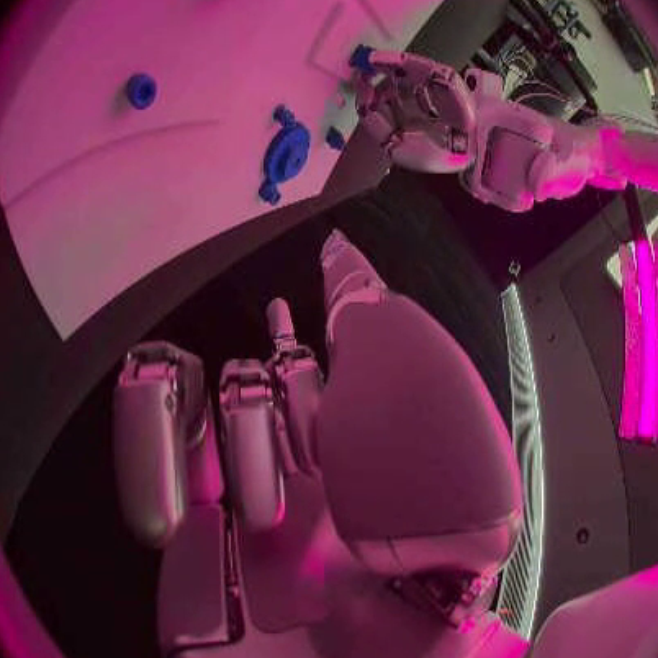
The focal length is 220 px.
Taking depth into account, the spot at pixel x=208, y=185 and the spot at pixel x=500, y=308 are 2.61 m apart.
The spot at pixel x=208, y=185 lies at roughly 0.16 m from the camera.
The z-distance from the camera to the spot at pixel x=500, y=308 is 1.91 m.
The spot at pixel x=372, y=172 sits 0.56 m from the camera.
The range from the camera to the spot at pixel x=524, y=331 is 1.60 m.
From the viewpoint of this photo, the spot at pixel x=490, y=364 is 1.43 m away.
